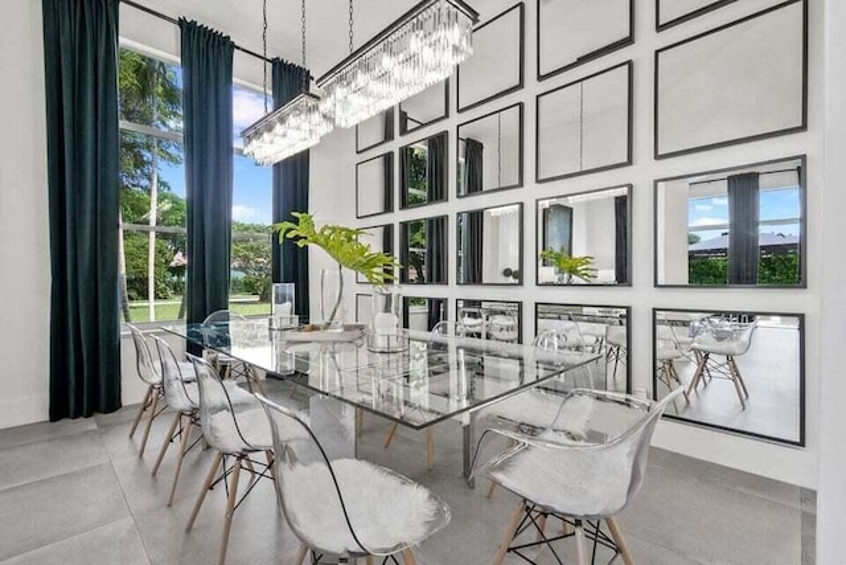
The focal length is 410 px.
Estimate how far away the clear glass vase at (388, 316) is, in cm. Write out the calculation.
Edge pixels: (387, 286), (387, 354)
Real size ≈ 36.9 cm
Apparent size = 354 − 286 = 68 px
Distance = focal length × real size ÷ apparent size = 410 × 36.9 ÷ 68 = 222.5 cm
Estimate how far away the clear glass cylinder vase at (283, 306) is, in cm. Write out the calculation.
Edge pixels: (282, 282), (285, 329)
Real size ≈ 34.5 cm
Apparent size = √((285 − 282)² + (329 − 282)²) = 47 px
Distance = focal length × real size ÷ apparent size = 410 × 34.5 ÷ 47 = 301.0 cm
